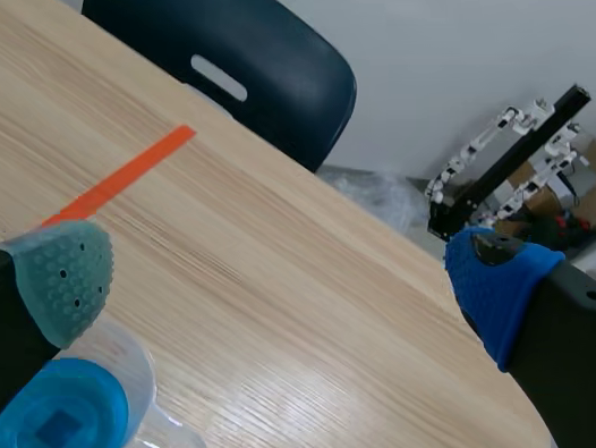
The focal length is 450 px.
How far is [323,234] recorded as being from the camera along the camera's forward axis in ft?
1.69

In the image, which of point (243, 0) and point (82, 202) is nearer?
point (82, 202)

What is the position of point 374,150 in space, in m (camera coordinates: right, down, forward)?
(0.296, -0.284, 1.707)

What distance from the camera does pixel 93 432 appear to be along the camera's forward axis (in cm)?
29.0

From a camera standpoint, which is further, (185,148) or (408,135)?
(408,135)

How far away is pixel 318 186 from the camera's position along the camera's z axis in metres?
0.56

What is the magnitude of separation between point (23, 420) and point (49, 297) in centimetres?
24.6

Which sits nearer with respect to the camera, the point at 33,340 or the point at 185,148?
the point at 33,340

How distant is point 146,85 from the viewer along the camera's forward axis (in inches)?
21.14

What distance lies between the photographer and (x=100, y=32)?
56.0 centimetres

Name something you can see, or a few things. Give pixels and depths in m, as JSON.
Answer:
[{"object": "blue cup", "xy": [57, 428], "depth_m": 0.284}]

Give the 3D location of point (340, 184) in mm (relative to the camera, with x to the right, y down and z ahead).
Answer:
(165, -152, 1709)

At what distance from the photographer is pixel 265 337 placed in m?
0.40

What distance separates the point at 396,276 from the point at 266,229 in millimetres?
167

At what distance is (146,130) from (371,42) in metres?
0.99

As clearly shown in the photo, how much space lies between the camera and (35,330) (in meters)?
0.09

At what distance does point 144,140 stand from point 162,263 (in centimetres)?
15.5

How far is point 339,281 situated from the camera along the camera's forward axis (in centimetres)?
48.1
